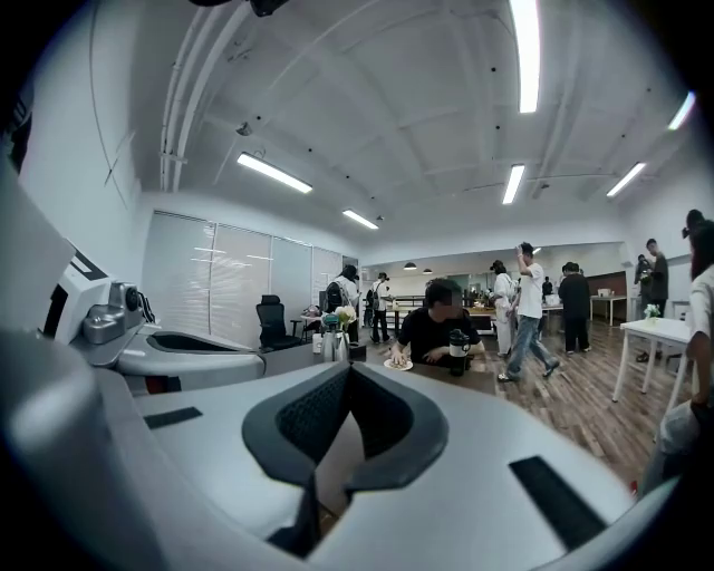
Tell me the distance from the viewpoint to point (307,184). (Unit: feet)
Answer: 8.0 ft
Is point (392,251) nearer than 8 ft to the camera or not? True or false?
Answer: false
Please tell me the depth of point (229,197) as seen from the camera. (Unit: feet)
Answer: 8.3 ft
Say whether point (229,272) is located less than 20 ft from the camera that shot this. True or false?
Answer: true
What's the camera depth reading for point (212,235), in feet?
Answer: 7.8 ft
